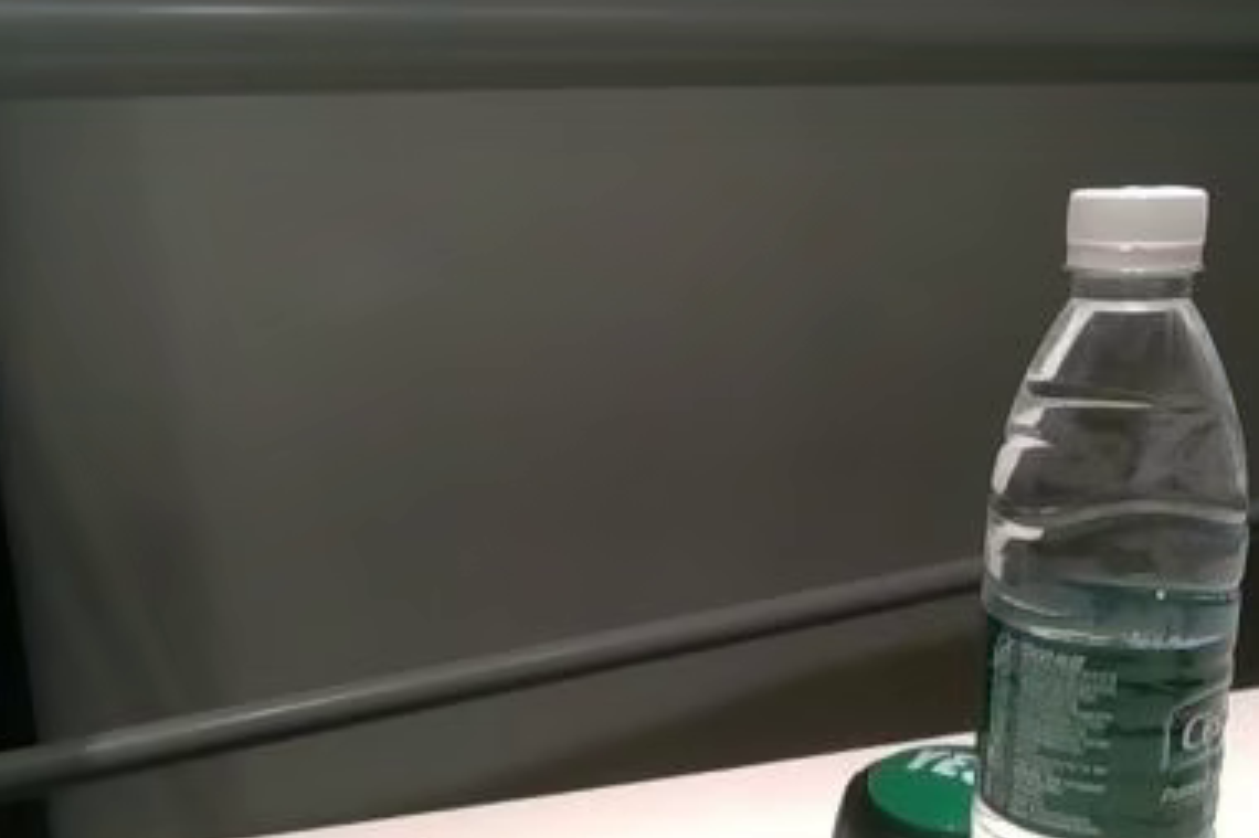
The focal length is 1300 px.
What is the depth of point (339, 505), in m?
0.885
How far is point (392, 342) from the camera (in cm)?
87.1
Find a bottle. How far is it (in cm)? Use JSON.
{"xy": [1121, 495], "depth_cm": 30.1}
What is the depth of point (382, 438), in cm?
88.6
